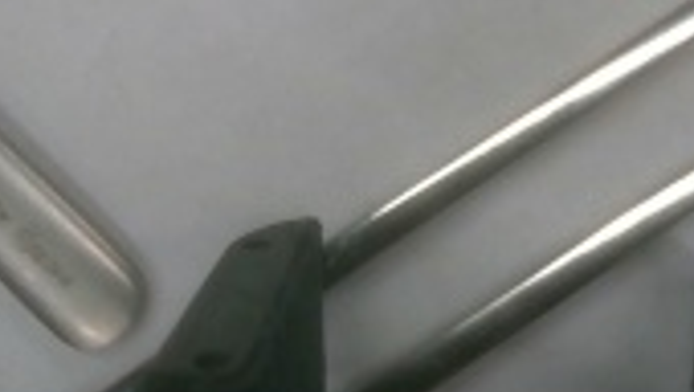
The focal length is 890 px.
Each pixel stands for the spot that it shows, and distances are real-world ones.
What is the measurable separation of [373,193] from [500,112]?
1.9cm

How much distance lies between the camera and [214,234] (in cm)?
11.5

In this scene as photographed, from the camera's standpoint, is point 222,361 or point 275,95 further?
point 275,95

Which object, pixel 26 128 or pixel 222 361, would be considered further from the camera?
pixel 26 128

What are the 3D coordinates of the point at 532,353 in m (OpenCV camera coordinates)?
(0.024, 0.020, 0.112)

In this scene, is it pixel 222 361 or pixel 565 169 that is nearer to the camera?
pixel 222 361

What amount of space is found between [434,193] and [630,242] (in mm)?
26

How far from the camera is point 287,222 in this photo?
11.1cm

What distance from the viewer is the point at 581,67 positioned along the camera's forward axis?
11.1 cm

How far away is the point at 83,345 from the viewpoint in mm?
115

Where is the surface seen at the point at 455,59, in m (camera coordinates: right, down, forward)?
(0.014, -0.017, 0.112)

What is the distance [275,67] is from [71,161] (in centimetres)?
2.9

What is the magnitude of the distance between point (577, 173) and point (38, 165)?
6.9 cm

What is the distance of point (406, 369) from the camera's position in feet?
0.372

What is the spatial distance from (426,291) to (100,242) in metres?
0.042

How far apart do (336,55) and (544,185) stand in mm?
31

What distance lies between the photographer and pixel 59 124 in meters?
0.117

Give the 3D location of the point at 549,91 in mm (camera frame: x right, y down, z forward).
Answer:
(26, -13, 111)

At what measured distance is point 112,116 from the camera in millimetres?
116

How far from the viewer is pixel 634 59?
11.0cm

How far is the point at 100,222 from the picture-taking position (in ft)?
0.383
